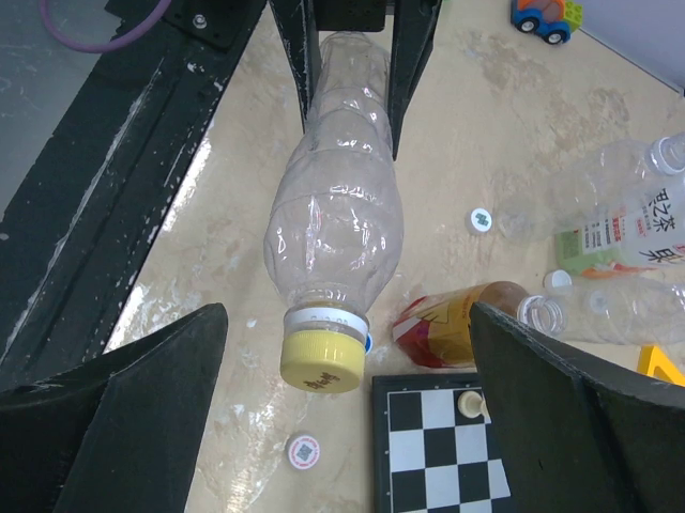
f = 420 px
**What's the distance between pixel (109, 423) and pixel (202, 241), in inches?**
13.2

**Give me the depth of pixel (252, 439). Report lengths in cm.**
37.3

